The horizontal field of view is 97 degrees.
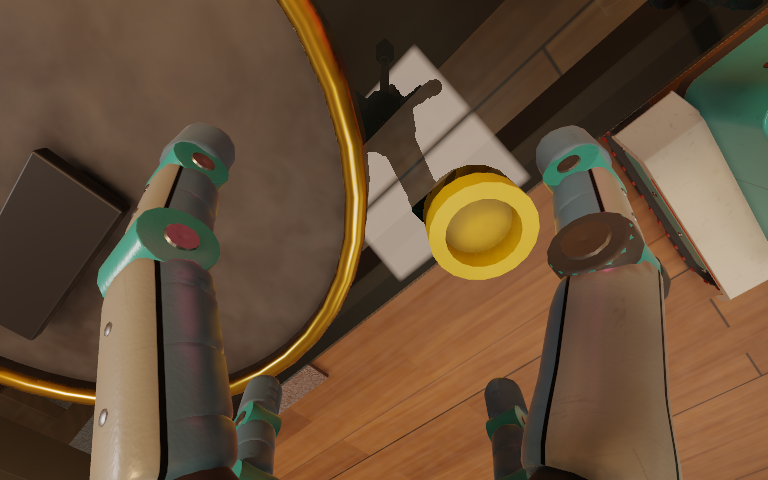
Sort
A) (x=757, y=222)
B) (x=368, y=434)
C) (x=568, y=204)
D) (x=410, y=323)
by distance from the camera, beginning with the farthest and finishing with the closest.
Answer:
(x=368, y=434) → (x=410, y=323) → (x=757, y=222) → (x=568, y=204)

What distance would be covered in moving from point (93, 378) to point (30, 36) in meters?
0.304

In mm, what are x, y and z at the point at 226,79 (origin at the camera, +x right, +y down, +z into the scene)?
(-99, -100, 212)

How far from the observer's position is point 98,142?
229 millimetres

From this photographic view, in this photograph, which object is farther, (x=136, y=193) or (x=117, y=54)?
(x=136, y=193)

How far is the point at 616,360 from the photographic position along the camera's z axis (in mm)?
45

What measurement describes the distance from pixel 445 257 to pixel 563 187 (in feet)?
0.596

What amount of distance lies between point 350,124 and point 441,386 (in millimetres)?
970

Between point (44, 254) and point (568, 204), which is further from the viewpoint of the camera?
point (44, 254)

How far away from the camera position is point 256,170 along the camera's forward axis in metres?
0.239

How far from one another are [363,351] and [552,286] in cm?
52.5

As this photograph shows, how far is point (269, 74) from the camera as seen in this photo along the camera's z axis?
0.692 feet

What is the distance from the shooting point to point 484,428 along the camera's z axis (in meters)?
1.105

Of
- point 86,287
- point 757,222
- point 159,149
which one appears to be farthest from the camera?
point 757,222

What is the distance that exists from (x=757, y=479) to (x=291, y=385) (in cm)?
171.7

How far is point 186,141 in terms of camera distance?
0.084 meters

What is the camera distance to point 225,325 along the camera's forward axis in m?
0.306

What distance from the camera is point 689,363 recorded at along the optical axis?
3.169ft

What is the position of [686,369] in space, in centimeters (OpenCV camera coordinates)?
(87.2, 37.3, 97.7)

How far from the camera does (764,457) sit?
117.7cm

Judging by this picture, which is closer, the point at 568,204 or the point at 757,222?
the point at 568,204

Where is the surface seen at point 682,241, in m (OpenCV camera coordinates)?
(0.654, 0.003, 0.742)

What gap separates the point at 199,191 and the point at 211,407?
46 millimetres
